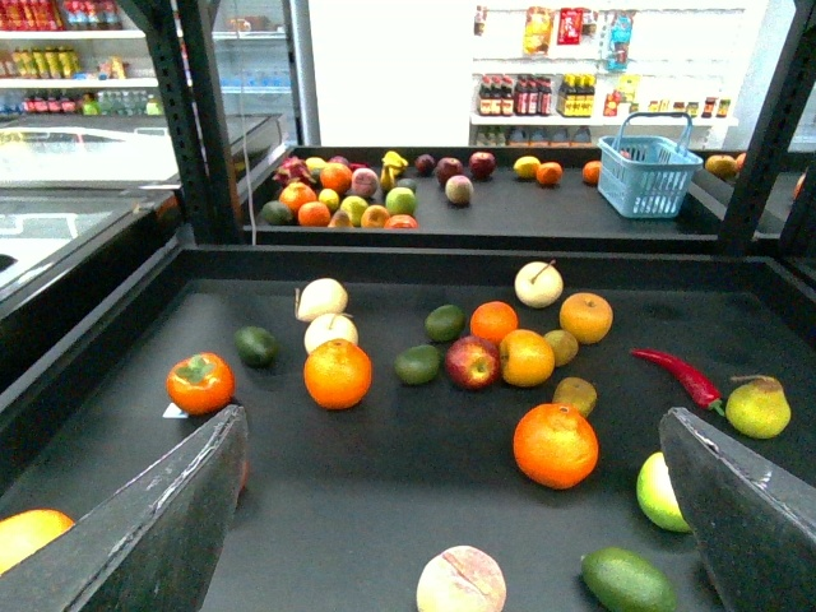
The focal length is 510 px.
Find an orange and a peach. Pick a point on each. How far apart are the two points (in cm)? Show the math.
Orange: pixel (555, 445), depth ≈ 58.0 cm
Peach: pixel (462, 580), depth ≈ 45.6 cm
Gap in the image plane ≈ 15.0 cm
Depth gap = 58.0 − 45.6 = 12.4 cm
Distance = √(gap in the image plane² + depth gap²) = √(15.0² + 12.4²) = 19.5 cm
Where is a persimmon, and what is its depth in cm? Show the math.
Pixel: (200, 384)
Edges: (171, 398), (230, 372)
Size in pixels = √((230 − 171)² + (398 − 372)²) = 64 px
True size ≈ 8.5 cm
Distance = focal length × true size / size in pixels = 510 × 8.5 / 64 = 67.7 cm
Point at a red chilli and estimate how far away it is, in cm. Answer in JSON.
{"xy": [681, 374], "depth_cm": 76.0}
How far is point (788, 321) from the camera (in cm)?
90.6
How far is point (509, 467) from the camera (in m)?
0.64
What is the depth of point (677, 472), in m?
0.09
